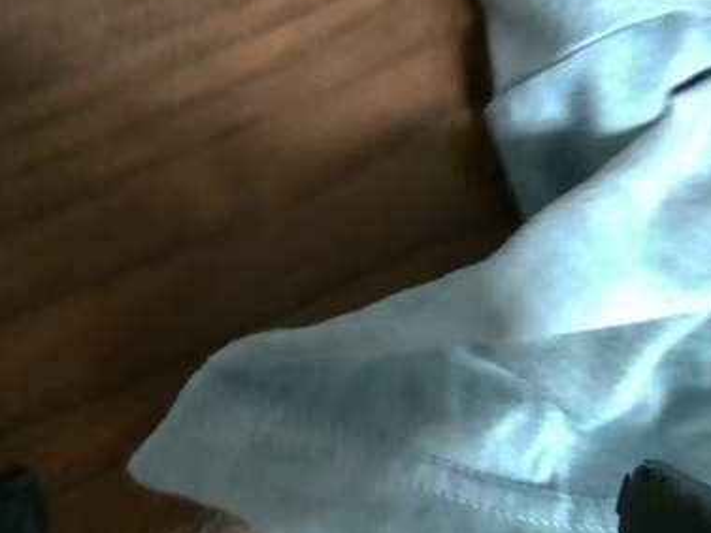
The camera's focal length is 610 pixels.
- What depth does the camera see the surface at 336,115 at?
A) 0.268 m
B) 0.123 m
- B
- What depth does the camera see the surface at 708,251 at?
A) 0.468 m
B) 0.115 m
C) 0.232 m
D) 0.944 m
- B
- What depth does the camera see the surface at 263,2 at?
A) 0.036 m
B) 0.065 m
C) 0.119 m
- C
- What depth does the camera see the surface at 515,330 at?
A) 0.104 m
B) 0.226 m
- A
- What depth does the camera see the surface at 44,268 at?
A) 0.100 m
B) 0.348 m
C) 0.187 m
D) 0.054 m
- A
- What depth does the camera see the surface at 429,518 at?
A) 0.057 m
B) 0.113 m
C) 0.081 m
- B
